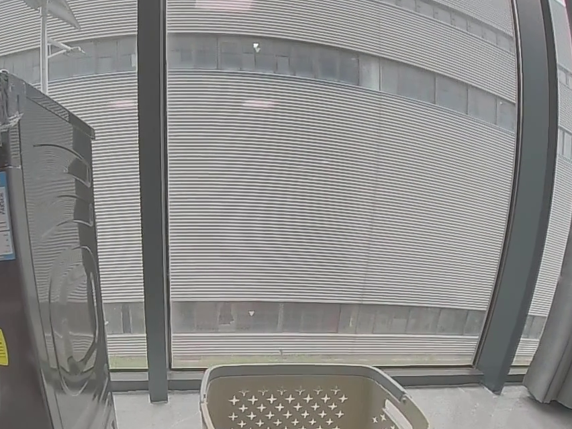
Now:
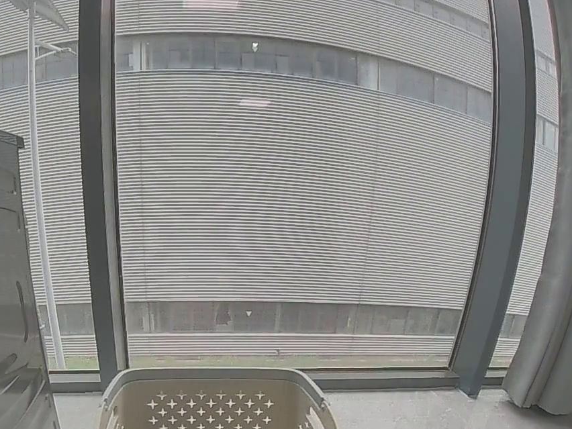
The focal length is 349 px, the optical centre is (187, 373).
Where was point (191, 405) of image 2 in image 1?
[271, 401]
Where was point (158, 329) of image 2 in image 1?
[203, 328]
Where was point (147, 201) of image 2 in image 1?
[197, 199]
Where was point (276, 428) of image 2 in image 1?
[348, 422]
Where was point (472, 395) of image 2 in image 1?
[496, 391]
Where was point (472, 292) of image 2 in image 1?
[496, 294]
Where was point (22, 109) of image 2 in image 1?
[70, 101]
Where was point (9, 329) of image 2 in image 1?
[83, 326]
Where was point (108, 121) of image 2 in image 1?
[161, 116]
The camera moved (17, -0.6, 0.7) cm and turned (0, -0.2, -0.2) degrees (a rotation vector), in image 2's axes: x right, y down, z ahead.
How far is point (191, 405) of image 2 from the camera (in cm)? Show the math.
Match in image 1: (271, 401)
Lens distortion: small
With the camera's turn undone = (271, 401) rotated by (0, 0.2, 0.2) degrees = (272, 401)
Parallax in x = 272 - 191 = 81 px
Pixels from centre = 272 - 187 = 85 px
Depth = (focal length × move right - pixels from centre × move ahead) / parallax = (349 × 17 - 85 × 0.7) / 81 = (5933 - 59.5) / 81 = 5873.5 / 81 = 72.5 cm
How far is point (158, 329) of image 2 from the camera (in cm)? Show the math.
Match in image 1: (203, 328)
Lens distortion: small
With the camera's turn undone = (203, 328) rotated by (0, 0.2, 0.2) degrees = (204, 328)
Parallax in x = 204 - 158 = 46 px
Pixels from centre = 204 - 187 = 17 px
Depth = (focal length × move right - pixels from centre × move ahead) / parallax = (349 × 17 - 17 × 0.7) / 46 = (5933 - 11.9) / 46 = 5921.1 / 46 = 128.7 cm
